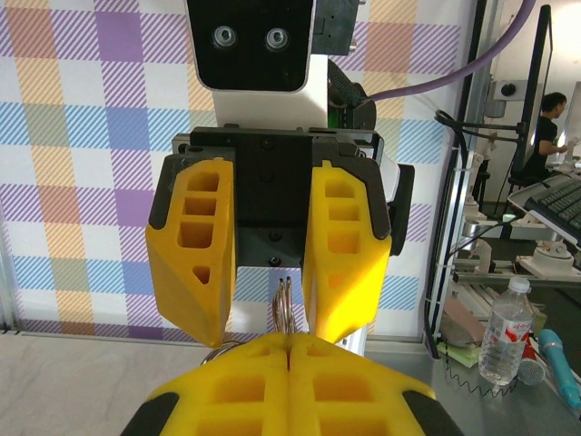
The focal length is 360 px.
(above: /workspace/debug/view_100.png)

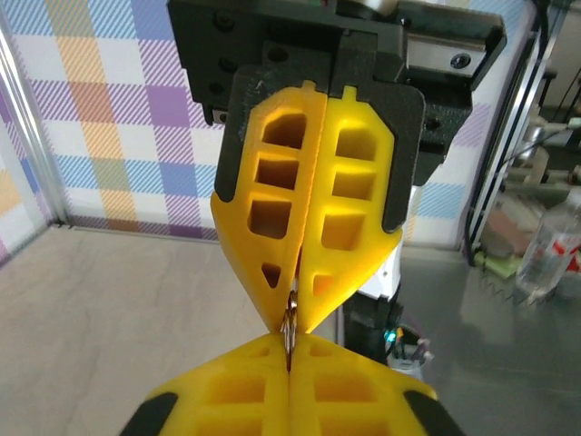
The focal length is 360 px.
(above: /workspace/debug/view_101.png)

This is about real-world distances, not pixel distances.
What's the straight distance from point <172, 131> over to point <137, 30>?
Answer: 20.6 cm.
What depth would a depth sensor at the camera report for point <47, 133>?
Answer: 83.5 cm.
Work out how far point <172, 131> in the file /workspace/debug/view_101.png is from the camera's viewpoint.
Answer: 79.7 cm.
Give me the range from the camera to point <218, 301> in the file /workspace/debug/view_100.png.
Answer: 9.7 cm.
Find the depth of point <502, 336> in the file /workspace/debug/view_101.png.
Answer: 63.1 cm.
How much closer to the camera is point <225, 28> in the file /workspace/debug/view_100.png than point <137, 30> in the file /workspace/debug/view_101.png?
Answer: 56.4 cm.
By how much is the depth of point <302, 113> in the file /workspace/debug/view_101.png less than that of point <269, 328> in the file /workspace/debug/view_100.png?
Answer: 78.2 cm.
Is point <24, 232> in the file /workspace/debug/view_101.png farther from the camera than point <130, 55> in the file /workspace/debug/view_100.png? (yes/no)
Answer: Yes.
